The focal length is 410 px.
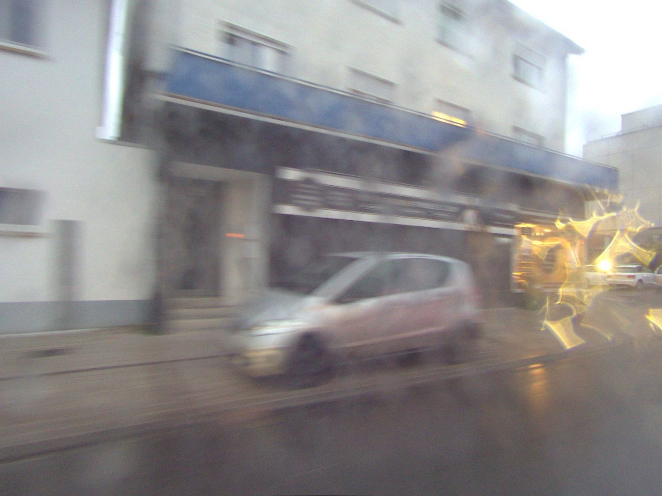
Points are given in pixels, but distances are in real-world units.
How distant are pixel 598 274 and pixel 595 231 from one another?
10.2 m

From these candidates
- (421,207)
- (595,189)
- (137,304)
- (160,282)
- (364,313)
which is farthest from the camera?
(595,189)

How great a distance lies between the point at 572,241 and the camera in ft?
46.3

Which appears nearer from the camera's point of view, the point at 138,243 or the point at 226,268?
the point at 138,243

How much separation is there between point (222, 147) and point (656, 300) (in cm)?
2466

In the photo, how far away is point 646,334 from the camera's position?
27.8ft

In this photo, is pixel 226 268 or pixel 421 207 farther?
pixel 421 207

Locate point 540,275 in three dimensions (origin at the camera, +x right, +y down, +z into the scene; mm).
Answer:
(5989, 740, 11736)

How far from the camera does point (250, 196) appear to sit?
29.0 ft

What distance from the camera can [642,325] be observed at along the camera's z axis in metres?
9.15

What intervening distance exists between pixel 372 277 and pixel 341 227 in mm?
2342

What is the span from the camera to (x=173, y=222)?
8324mm

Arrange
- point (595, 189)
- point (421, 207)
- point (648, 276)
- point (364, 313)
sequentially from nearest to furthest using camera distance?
point (364, 313) < point (421, 207) < point (595, 189) < point (648, 276)

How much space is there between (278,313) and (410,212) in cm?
610

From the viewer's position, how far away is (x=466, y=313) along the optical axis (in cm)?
612

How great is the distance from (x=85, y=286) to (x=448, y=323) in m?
6.49

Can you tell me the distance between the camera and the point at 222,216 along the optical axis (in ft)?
29.8

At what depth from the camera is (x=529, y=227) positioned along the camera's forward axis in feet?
42.5

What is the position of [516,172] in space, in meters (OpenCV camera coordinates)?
(5.30, -2.09, 11.79)

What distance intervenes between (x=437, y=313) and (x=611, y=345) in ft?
13.2

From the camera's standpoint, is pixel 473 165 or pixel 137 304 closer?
pixel 137 304

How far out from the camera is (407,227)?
401 inches

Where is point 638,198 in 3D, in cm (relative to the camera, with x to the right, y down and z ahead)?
(2412, -373, 3238)
